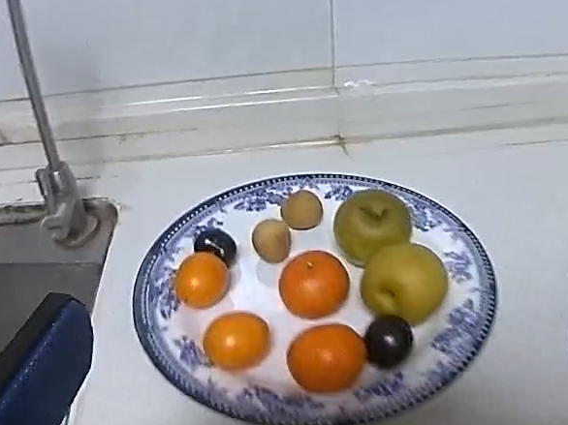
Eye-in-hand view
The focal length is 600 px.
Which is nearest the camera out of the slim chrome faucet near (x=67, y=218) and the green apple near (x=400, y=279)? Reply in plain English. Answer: Comparing the slim chrome faucet near (x=67, y=218) with the green apple near (x=400, y=279), the nearer to the camera is the green apple.
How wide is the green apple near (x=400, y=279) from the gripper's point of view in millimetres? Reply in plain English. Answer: Side to side, the width of the green apple near (x=400, y=279) is about 47 mm.
